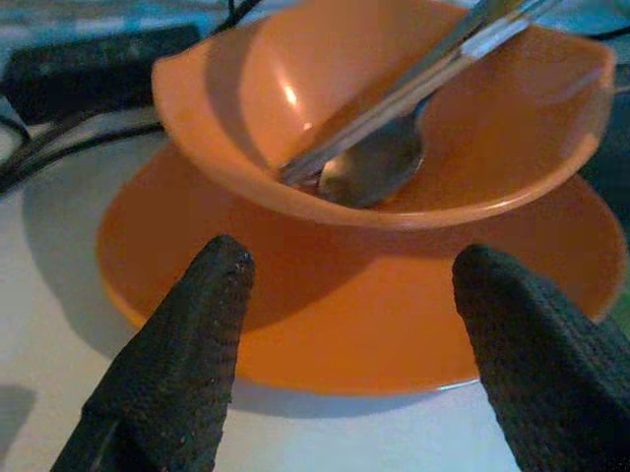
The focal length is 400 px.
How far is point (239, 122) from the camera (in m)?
0.204
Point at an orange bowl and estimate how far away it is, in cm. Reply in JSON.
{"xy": [248, 78], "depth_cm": 22.0}
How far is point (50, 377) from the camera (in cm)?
15.9
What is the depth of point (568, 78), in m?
0.168
